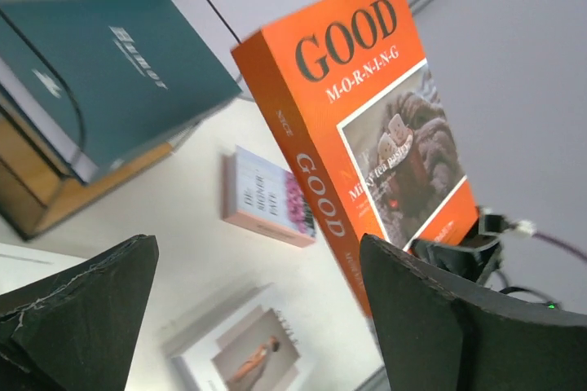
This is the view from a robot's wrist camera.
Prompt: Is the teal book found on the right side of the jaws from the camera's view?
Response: nope

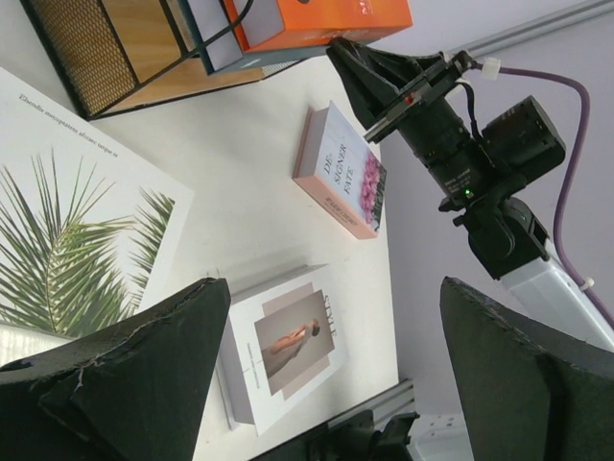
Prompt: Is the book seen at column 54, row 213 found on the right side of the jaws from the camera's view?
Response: nope

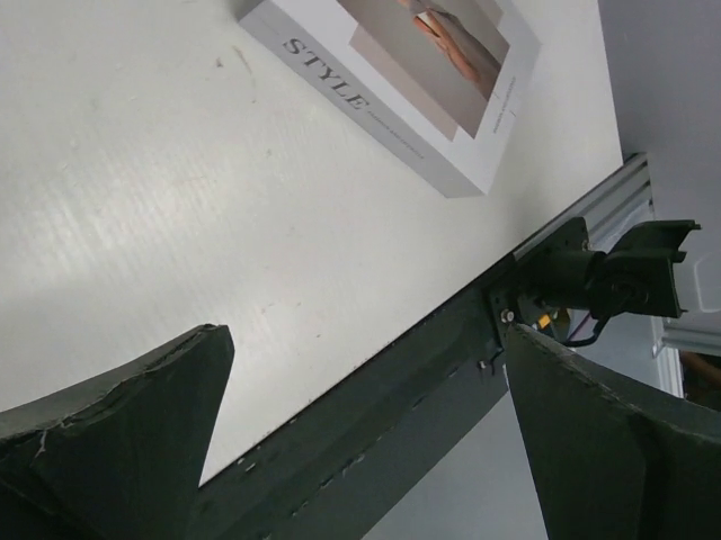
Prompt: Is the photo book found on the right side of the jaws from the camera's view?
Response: yep

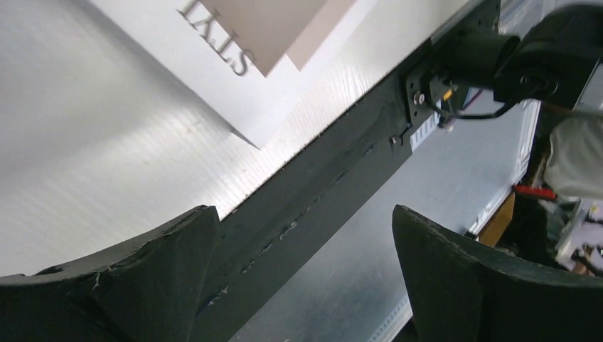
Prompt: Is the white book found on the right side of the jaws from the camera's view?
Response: nope

